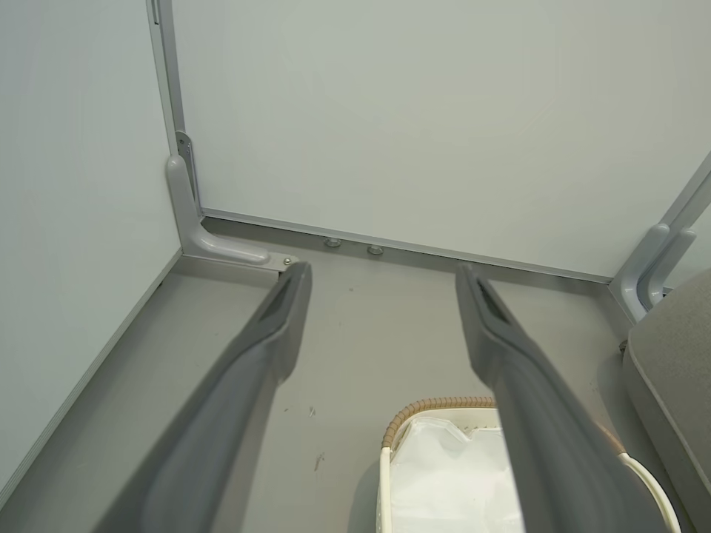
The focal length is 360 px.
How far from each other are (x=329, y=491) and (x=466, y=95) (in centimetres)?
67.1

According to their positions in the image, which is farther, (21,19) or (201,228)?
(201,228)

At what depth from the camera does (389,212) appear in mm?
783

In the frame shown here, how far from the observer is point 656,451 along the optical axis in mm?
530

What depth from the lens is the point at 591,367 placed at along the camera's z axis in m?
0.710

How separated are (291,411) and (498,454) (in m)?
0.315

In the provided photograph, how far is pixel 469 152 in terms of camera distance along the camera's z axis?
68.8cm

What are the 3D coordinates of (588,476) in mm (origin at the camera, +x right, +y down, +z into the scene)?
(40, 36, 57)

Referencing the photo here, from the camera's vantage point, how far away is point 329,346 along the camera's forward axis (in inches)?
26.86

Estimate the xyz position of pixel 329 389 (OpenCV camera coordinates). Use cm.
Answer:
(-4.3, 21.0, 60.9)

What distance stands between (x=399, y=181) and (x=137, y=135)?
454mm

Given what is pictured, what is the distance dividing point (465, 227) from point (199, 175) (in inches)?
22.77

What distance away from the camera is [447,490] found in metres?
0.430

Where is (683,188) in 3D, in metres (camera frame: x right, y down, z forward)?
(0.673, -0.162, 0.687)

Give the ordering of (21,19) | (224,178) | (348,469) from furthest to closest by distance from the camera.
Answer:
1. (224,178)
2. (348,469)
3. (21,19)

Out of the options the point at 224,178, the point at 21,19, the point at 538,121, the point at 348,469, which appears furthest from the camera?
the point at 224,178

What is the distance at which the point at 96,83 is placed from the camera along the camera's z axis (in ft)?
1.387

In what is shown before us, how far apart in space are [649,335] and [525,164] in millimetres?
378

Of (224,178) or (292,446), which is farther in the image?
(224,178)

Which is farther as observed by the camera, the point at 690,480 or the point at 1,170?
the point at 690,480

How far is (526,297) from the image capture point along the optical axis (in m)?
0.857

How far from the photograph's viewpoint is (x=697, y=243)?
0.759m

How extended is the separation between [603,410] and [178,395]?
75.1 centimetres
